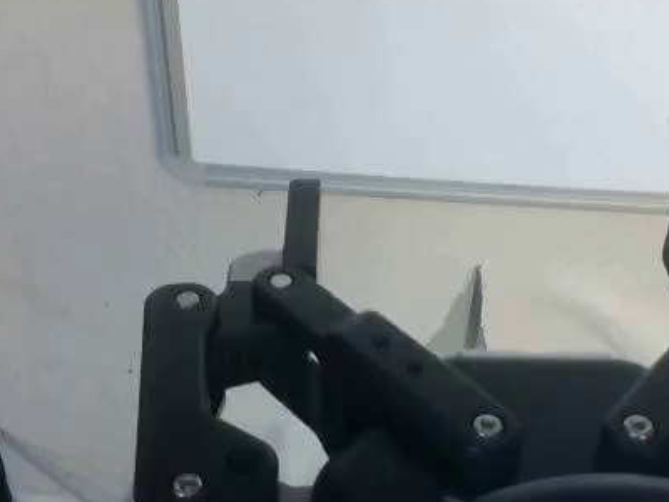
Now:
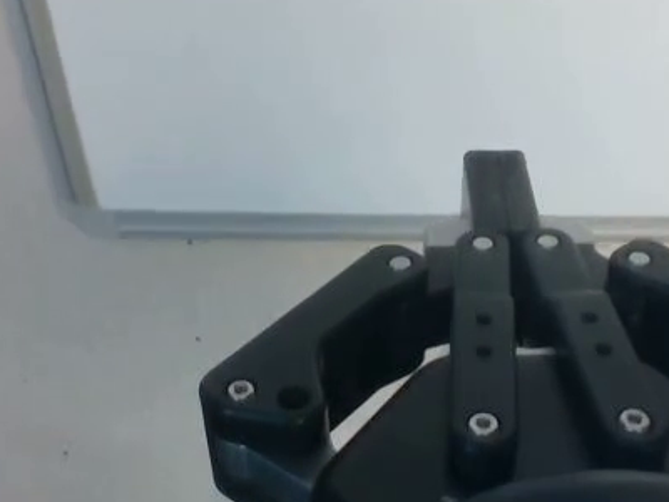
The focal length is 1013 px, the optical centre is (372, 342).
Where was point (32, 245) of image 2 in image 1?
[132, 189]
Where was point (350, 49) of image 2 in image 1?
[407, 44]
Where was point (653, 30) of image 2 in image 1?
[641, 43]
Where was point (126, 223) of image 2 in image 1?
[212, 174]
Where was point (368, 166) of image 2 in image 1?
[412, 138]
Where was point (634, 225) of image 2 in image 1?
[618, 196]
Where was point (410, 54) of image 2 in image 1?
[454, 51]
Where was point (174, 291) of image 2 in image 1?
[242, 234]
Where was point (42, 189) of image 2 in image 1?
[148, 143]
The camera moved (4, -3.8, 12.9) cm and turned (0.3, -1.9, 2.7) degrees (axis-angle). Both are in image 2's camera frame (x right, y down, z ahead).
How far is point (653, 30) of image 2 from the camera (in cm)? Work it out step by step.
In image 1: (641, 43)
Lens distortion: small
Corrected for the turn = (641, 43) rotated by (-0.3, 1.9, -2.7) degrees = (662, 33)
Disparity in x = 662 - 653 = 9 px, too small to triangulate
Depth by eye ≈ 43.7 cm
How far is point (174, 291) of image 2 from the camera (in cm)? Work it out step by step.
In image 1: (242, 234)
Lens distortion: small
Corrected for the turn = (242, 234) rotated by (-0.3, 1.9, -2.7) degrees = (271, 245)
Disparity in x = 271 - 174 = 97 px
Pixels from centre = 271 - 372 = -101 px
Depth = (focal length * move right - pixels from centre * move ahead) / disparity = (1013 * 4 - (-101) * 12.9) / 97 = (4052 - (-1302.9)) / 97 = 5354.9 / 97 = 55.2 cm
